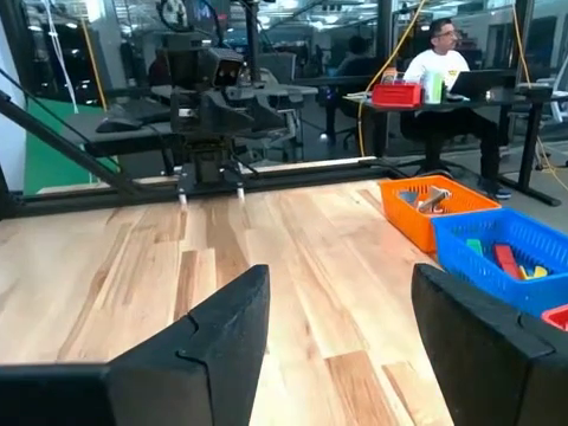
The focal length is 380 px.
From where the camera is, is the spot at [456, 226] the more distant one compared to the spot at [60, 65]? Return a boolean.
False
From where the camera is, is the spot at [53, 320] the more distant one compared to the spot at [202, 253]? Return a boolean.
False
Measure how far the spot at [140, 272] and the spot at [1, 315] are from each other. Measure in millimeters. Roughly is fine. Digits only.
141
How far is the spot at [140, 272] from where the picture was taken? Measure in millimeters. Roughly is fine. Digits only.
491
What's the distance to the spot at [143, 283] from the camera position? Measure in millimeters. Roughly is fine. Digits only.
466
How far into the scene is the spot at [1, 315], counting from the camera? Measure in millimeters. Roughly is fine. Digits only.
424
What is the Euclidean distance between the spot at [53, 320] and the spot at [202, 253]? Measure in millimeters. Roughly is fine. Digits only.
184
